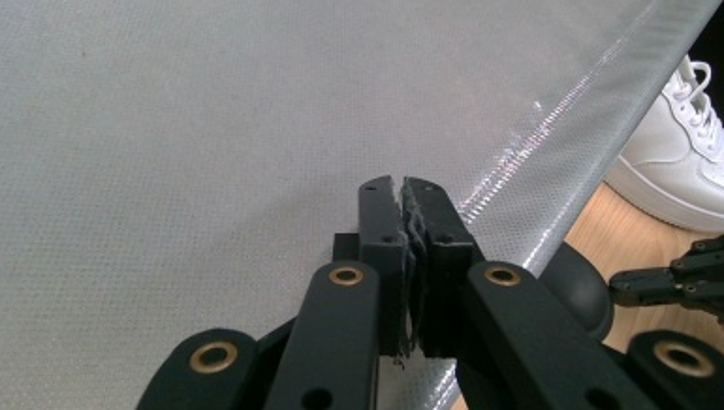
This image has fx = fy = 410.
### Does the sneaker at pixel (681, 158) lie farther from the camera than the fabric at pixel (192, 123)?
Yes

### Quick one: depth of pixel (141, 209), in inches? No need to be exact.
5

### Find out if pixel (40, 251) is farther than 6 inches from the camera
No

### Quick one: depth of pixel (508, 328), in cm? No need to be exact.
6

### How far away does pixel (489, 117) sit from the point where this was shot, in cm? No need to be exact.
18

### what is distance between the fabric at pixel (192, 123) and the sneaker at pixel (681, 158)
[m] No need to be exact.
0.42

